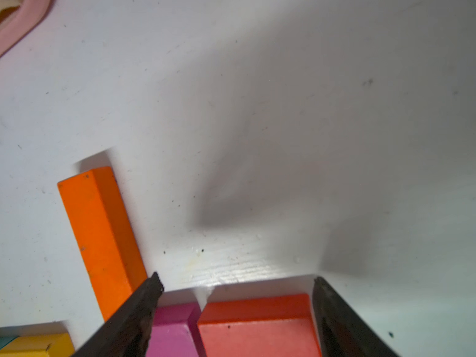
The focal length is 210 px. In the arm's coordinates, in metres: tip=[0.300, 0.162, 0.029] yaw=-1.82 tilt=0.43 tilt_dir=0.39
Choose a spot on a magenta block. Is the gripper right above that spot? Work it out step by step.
Magenta block: pixel (173, 326)
Going straight down, the gripper lands at: (241, 262)
Error right in the picture ~ -0.036 m
Error up in the picture ~ -0.034 m
Picture right, in the arm's axes = (cos(yaw), sin(yaw)) = (cos(-1.82), sin(-1.82)) = (-0.247, -0.969)
Picture up, in the arm's axes = (-sin(yaw), cos(yaw)) = (0.969, -0.247)
Move = error right * picture right + error up * picture up = -0.036 * (-0.247, -0.969) + (-0.034) * (0.969, -0.247) = (-0.024, 0.043) m
Target = tip + move = (0.300, 0.162) + (-0.024, 0.043) = (0.276, 0.205) m
Distance to move = sqrt((-0.024)**2 + 0.043**2) = 0.049 m
Lined up (within 0.02 m)? 0.049 >= 0.02, so no
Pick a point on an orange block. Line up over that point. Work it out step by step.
Orange block: pixel (101, 237)
Going straight down, the gripper lands at: (241, 262)
Error right in the picture ~ -0.080 m
Error up in the picture ~ 0.012 m
Picture right, in the arm's axes = (cos(yaw), sin(yaw)) = (cos(-1.82), sin(-1.82)) = (-0.247, -0.969)
Picture up, in the arm's axes = (-sin(yaw), cos(yaw)) = (0.969, -0.247)
Move = error right * picture right + error up * picture up = -0.080 * (-0.247, -0.969) + 0.012 * (0.969, -0.247) = (0.031, 0.075) m
Target = tip + move = (0.300, 0.162) + (0.031, 0.075) = (0.331, 0.237) m
Distance to move = sqrt(0.031**2 + 0.075**2) = 0.081 m
Already lined up (within 0.02 m)? 0.081 >= 0.02, so no
